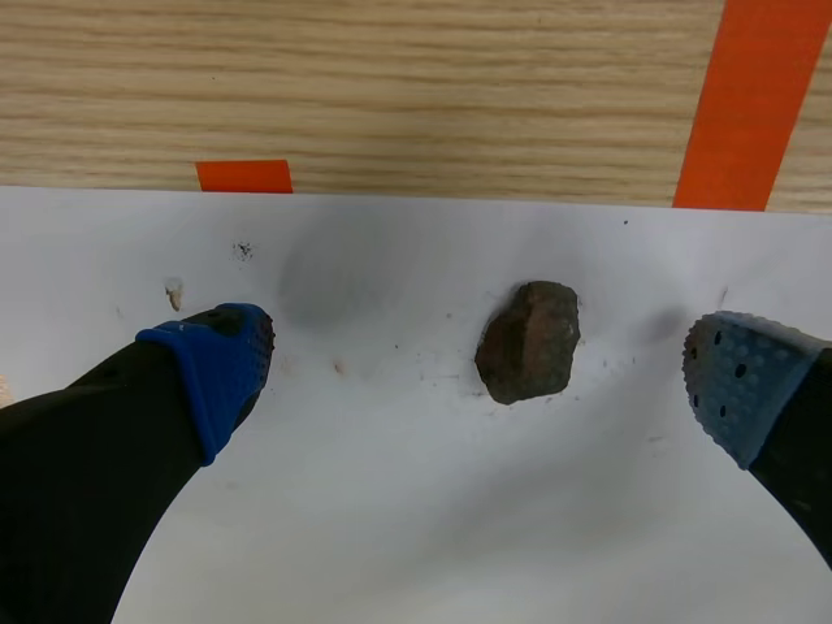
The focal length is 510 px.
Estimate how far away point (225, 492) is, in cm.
15.1
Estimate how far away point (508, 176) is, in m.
0.108
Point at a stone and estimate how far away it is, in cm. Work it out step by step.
Pixel: (527, 341)
Endpoints: (514, 402), (542, 281)
Span in pixels = sqrt((542 - 514)**2 + (402 - 281)**2) = 124 px
Real span ~ 2.8 cm
Depth = focal length * real span / span in pixels = 510 * 2.8 / 124 = 11.5 cm
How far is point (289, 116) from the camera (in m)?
0.103
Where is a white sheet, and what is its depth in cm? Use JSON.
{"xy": [390, 521], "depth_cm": 15.5}
